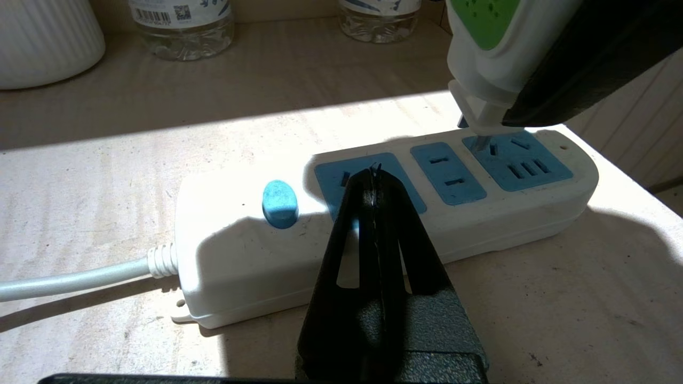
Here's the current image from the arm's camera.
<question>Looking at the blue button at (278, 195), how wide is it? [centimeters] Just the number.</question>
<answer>1.1</answer>
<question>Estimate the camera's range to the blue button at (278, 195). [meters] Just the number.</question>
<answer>0.112</answer>
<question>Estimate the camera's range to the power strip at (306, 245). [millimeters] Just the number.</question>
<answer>106</answer>
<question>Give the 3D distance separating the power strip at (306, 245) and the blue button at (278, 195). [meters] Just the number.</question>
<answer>0.019</answer>
